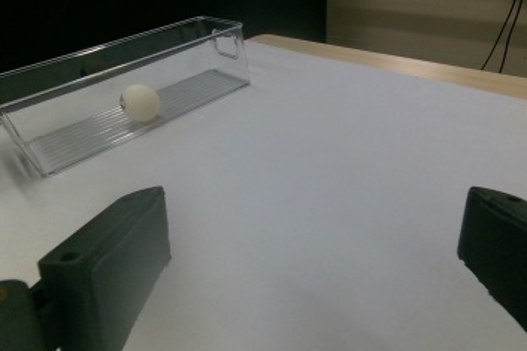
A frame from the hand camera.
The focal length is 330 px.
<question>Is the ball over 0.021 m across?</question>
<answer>yes</answer>
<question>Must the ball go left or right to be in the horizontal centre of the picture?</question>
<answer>right</answer>
